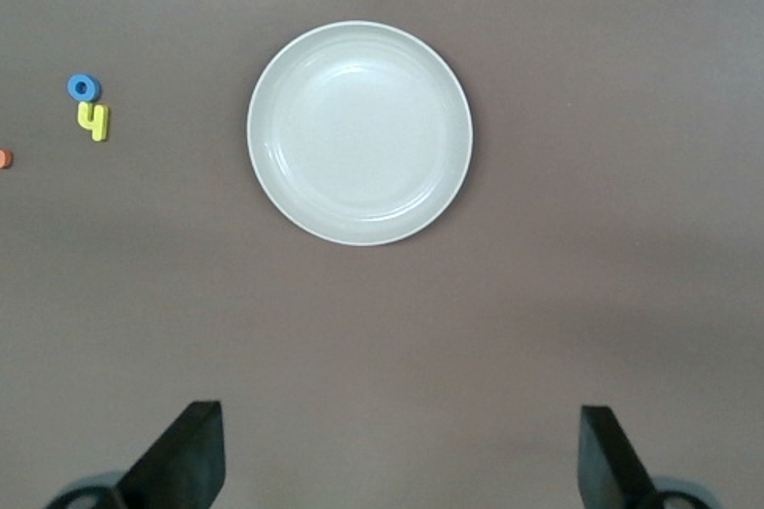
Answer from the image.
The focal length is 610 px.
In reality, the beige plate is twenty centimetres wide.
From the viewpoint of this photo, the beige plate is fifty-five centimetres away.
